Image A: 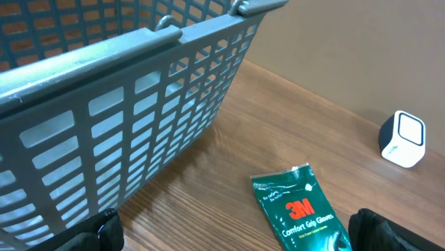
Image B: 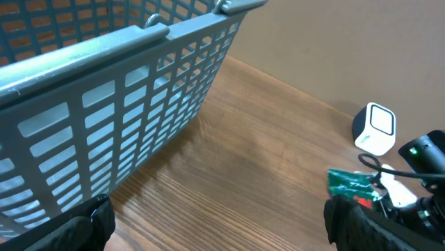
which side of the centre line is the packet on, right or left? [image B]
Right.
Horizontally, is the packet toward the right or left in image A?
Right.
